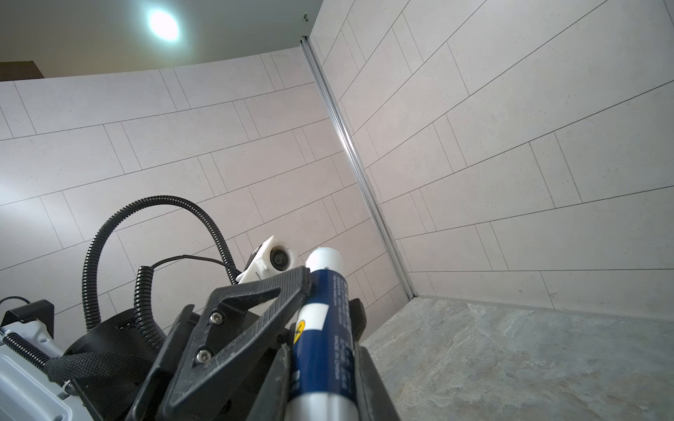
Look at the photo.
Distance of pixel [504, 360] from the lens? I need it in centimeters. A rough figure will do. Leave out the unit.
43
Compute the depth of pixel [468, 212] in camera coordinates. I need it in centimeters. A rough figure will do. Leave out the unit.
61
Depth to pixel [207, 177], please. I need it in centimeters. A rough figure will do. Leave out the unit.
68
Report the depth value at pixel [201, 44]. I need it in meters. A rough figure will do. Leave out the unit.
0.68
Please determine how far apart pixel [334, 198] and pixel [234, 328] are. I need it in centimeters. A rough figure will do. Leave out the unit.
71
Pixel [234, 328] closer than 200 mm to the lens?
yep
